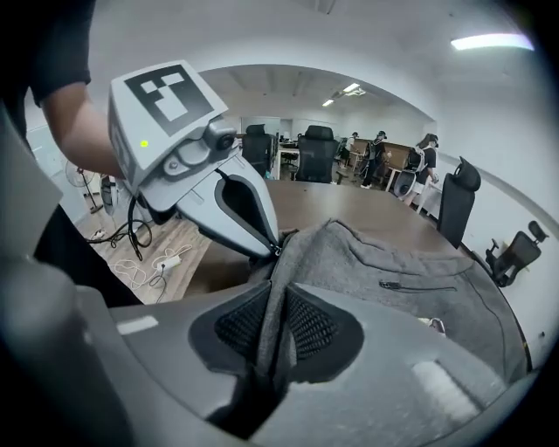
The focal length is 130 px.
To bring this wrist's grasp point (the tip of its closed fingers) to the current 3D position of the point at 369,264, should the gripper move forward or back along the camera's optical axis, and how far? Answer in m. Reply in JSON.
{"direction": "forward", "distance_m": 0.062}

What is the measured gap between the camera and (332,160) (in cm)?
146.5

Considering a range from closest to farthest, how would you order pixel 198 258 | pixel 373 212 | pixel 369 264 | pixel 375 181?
pixel 369 264 < pixel 373 212 < pixel 198 258 < pixel 375 181

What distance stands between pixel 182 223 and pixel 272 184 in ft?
5.00

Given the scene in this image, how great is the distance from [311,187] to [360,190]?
25.9 cm

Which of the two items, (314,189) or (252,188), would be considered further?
(314,189)

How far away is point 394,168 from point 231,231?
3.86 meters

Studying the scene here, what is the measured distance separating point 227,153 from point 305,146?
1.61m

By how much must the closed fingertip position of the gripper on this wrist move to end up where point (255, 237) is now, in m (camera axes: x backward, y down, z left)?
(-0.019, -0.034, 0.015)

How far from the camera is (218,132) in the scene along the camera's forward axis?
8.6 cm

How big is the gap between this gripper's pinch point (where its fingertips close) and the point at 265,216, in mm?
65

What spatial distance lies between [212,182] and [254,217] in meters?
0.06

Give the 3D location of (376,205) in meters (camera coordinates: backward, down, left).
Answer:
(-0.466, -0.050, -0.400)

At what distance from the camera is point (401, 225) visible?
35.2 centimetres

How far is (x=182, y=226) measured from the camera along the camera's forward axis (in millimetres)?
1419

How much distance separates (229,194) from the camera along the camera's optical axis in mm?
139

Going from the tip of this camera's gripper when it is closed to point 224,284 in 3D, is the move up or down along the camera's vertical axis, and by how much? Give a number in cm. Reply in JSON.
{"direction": "down", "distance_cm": 5.6}

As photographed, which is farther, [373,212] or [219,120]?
[373,212]

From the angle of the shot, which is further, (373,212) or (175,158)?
(373,212)

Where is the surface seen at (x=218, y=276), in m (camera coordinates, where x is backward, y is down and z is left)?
(-0.205, 0.101, 0.103)

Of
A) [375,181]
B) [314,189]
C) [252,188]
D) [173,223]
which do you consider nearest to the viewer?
[252,188]

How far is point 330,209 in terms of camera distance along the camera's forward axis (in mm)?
417

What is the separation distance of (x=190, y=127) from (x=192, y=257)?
1312 mm

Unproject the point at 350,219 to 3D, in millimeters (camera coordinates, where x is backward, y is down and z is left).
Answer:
(-370, 5, -217)

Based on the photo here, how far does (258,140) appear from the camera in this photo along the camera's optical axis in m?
1.75

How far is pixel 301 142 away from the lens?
1.45 m

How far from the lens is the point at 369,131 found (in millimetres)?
3597
